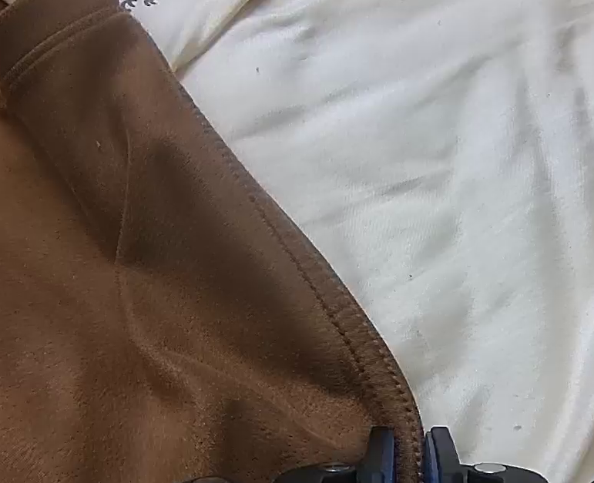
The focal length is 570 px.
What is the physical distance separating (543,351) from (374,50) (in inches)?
5.08

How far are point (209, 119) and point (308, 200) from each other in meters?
0.048

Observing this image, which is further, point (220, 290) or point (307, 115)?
point (307, 115)

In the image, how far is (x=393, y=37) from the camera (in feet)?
0.713

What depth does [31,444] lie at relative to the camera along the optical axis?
12.2 centimetres

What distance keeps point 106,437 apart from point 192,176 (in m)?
0.067

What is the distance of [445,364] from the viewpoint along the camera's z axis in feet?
0.541

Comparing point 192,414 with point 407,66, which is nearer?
point 192,414

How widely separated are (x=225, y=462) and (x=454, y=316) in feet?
0.280

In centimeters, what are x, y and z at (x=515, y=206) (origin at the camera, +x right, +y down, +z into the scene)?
(7.4, -1.3, 18.7)

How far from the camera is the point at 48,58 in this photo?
0.506ft

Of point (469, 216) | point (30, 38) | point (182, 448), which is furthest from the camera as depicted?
point (469, 216)

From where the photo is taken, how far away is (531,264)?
17.8 cm

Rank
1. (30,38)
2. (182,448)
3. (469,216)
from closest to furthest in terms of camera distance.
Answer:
(182,448) < (30,38) < (469,216)

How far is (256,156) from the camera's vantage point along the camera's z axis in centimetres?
19.3

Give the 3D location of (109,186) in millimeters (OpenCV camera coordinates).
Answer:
(-52, -16, 152)

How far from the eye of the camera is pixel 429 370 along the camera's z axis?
0.538 feet

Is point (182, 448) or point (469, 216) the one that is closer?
point (182, 448)

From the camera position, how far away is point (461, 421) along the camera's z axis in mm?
157

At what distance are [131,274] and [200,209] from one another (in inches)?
1.09

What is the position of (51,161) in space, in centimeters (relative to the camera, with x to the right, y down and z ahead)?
(-7.7, -2.6, 16.5)

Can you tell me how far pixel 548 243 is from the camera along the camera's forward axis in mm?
181

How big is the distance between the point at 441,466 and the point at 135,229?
0.312 ft
